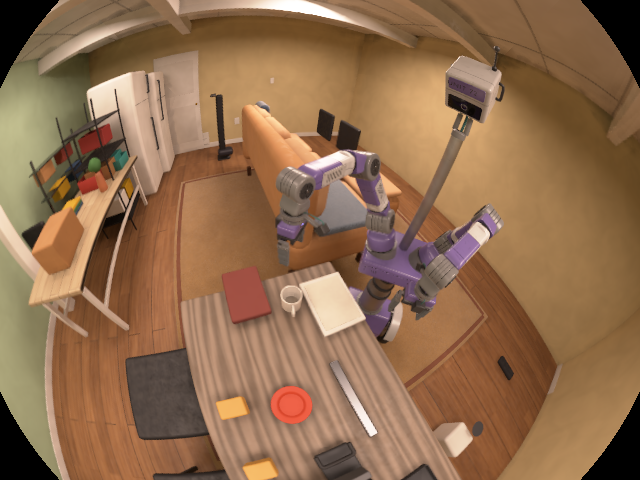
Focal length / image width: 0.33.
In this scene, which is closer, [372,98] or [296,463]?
[296,463]

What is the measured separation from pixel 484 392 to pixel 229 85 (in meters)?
5.703

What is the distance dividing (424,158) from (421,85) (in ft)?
4.232

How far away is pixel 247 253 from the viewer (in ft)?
6.622

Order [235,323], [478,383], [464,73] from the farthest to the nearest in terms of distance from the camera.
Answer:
1. [478,383]
2. [235,323]
3. [464,73]

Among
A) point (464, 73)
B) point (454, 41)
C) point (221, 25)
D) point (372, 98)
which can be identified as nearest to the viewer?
point (464, 73)

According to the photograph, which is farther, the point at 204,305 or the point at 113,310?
the point at 113,310

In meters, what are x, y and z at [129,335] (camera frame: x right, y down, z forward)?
(-1.660, 0.832, 1.197)

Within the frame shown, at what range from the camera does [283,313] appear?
34.88 inches

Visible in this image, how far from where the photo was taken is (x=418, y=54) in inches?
91.84

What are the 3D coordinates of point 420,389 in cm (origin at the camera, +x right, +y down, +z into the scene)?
(81.0, 120.5, 129.1)

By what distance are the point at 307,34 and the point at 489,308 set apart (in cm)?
538.1

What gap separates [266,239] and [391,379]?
70.43 inches

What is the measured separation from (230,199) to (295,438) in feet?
8.587

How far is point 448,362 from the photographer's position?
1454 mm

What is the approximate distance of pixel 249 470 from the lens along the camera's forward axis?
0.358 m

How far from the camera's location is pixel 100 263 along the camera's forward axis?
1.557 meters

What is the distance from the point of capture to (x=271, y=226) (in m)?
2.322

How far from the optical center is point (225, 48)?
2.434 m

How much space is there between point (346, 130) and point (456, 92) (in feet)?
7.827

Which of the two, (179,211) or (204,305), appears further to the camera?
(179,211)

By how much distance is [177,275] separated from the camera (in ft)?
5.571

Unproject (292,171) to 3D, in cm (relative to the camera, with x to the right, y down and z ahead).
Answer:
(-6.1, -15.1, 45.1)
